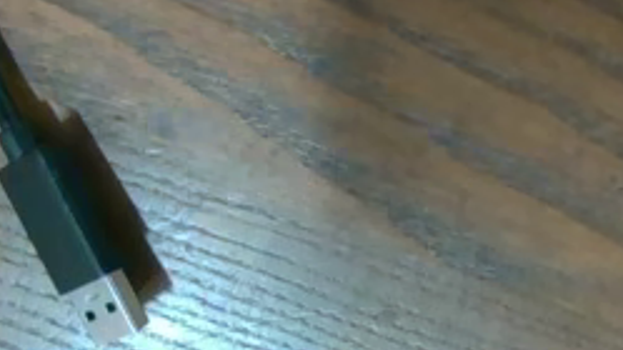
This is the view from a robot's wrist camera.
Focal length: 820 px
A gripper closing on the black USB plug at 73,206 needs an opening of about 0.020 m.
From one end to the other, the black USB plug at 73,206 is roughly 0.042 m.
